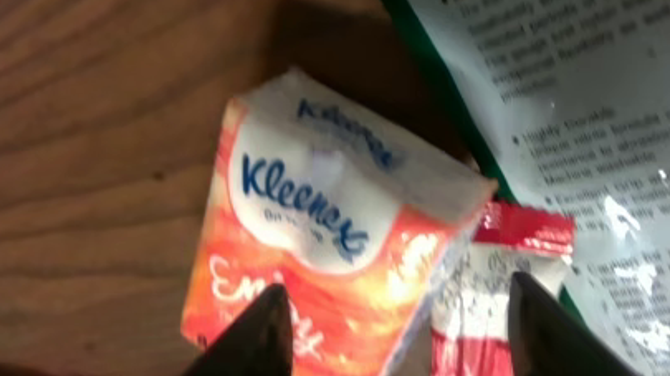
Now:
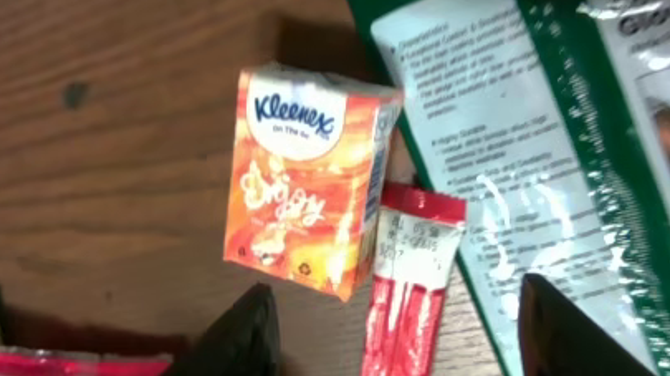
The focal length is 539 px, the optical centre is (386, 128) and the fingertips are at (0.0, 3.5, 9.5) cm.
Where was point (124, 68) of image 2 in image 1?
[13, 61]
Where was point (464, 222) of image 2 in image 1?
[573, 251]
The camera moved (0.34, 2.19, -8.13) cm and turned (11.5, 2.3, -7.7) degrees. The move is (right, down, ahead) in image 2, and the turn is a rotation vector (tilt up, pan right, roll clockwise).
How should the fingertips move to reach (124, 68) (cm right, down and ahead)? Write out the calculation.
Same point in image 1: (13, 61)
Lens distortion: small
Without the rotation = (13, 61) rotated by (-11.5, -2.3, 7.7) degrees = (-9, 117)
Disparity in x = -9 - 124 = -133 px
Pixels from centre = -9 - 386 = -395 px
Depth = (focal length × move right - pixels from centre × move ahead) / disparity = (539 × 0.34 - (-395) × (-8.13)) / (-133) = (183.26 - 3211.35) / (-133) = -3028.09 / (-133) = 22.8 cm
Right of the camera = (x - centre x) × depth / focal length = (124 - 386) × 22.8 / 539 = -11.1 cm
Down from the camera = (y - centre y) × depth / focal length = (68 - 128) × 22.8 / 539 = -2.5 cm
Offset = (right, down, depth) - fingertips = (-11.1, -2.5, 22.8) - (0.0, 3.5, 9.5) = (-11.1, -6.0, 13.3) cm
Would closing now pinch that exact spot? no
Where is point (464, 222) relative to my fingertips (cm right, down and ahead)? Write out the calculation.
Same point in image 1: (573, 251)
Lens distortion: small
Without the rotation = (573, 251) rotated by (-11.5, -2.3, 7.7) degrees = (535, 394)
Disparity in y = 394 - 222 = 172 px
Pixels from centre = 394 - 128 = 266 px
Depth = (focal length × move down - pixels from centre × move ahead) / disparity = (539 × 2.19 - 266 × (-8.13)) / 172 = (1180.41 - (-2162.58)) / 172 = 3342.99 / 172 = 19.4 cm
Right of the camera = (x - centre x) × depth / focal length = (464 - 386) × 19.4 / 539 = 2.8 cm
Down from the camera = (y - centre y) × depth / focal length = (222 - 128) × 19.4 / 539 = 3.4 cm
Offset = (right, down, depth) - fingertips = (2.8, 3.4, 19.4) - (0.0, 3.5, 9.5) = (2.8, -0.1, 9.9) cm
Would closing now pinch that exact spot? no
